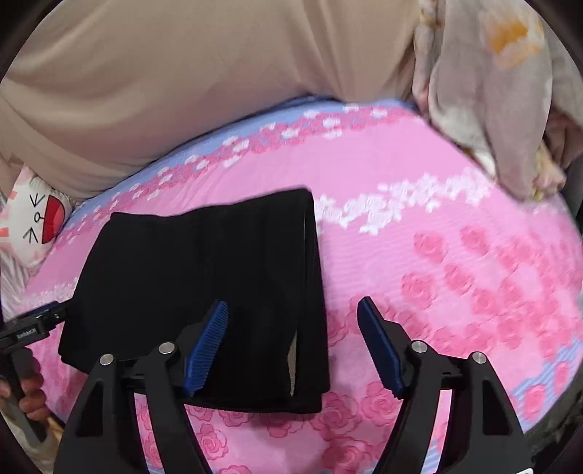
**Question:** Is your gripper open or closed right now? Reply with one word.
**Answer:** Open

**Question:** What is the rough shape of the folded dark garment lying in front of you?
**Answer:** Roughly rectangular, with uneven edges

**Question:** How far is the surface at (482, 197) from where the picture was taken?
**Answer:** 22.9 cm.

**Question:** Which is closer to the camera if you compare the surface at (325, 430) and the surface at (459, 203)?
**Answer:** The nearer one is the surface at (325, 430).

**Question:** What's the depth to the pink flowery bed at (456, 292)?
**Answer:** I'd say 17.0 cm.

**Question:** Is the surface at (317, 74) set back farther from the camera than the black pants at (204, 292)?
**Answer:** Yes

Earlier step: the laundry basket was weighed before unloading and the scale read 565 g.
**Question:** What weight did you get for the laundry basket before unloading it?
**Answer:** 565 g

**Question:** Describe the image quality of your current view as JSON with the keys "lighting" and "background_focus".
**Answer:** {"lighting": "bright", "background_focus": "slightly blurry"}

